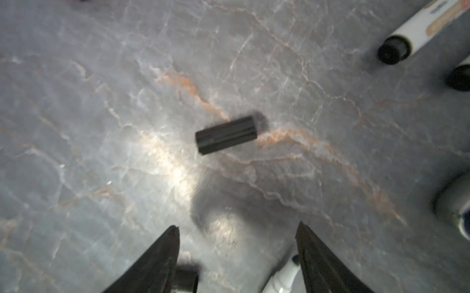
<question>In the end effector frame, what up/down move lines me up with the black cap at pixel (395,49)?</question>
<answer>90 mm up</answer>
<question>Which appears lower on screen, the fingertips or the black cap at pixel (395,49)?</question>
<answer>The fingertips</answer>
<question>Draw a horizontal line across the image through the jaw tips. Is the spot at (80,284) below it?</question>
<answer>Yes</answer>
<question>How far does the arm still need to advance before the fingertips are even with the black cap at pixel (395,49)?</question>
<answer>Approx. 33 mm</answer>
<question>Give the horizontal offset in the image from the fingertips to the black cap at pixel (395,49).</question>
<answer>81 mm to the right</answer>
